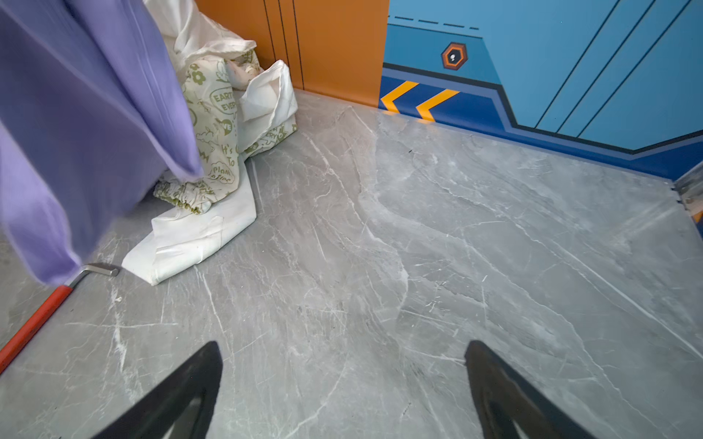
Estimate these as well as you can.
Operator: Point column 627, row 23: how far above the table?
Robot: 18.1 cm.
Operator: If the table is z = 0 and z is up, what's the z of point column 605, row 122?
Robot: 5.0 cm.
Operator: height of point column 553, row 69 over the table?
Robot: 11.3 cm.
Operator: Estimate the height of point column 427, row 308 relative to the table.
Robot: 0.0 cm.
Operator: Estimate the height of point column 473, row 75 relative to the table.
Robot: 8.4 cm.
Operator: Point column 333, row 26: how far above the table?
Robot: 12.4 cm.
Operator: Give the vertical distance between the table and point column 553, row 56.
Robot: 13.1 cm.
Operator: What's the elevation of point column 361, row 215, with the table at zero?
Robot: 0.0 cm.
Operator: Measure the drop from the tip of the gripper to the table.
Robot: 20.5 cm.
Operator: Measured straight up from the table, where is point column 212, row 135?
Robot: 7.9 cm.
